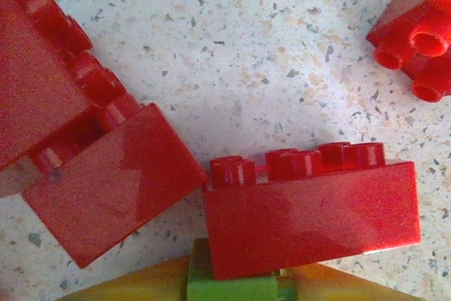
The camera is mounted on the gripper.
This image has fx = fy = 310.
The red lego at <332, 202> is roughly 2.4 centimeters across.
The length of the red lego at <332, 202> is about 4.7 centimeters.
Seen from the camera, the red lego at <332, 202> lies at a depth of 6.7 centimeters.
